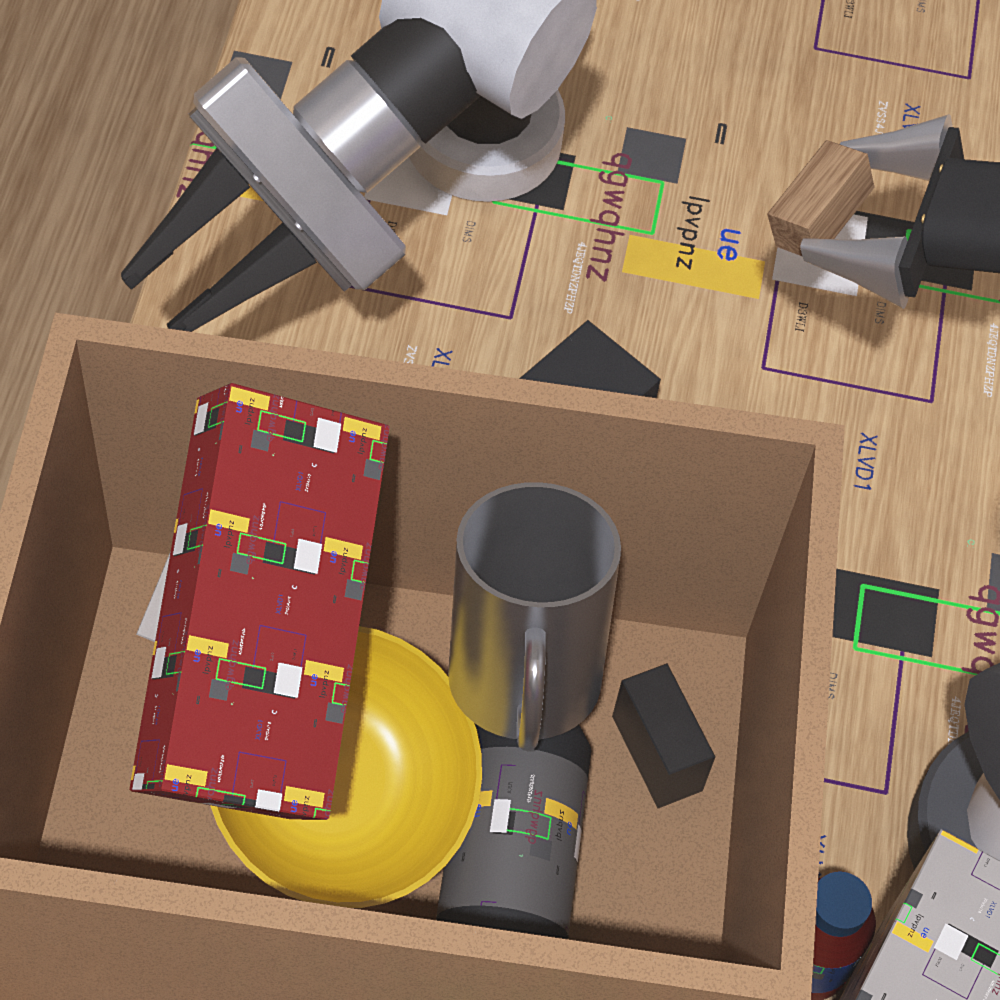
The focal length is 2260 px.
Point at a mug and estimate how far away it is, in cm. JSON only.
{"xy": [529, 637], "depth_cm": 106.8}
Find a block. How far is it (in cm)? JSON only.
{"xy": [821, 197], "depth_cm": 116.8}
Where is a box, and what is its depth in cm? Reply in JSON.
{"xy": [663, 735], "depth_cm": 122.4}
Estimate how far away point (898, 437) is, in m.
1.392
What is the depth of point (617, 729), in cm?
127.9
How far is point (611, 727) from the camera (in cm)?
127.9
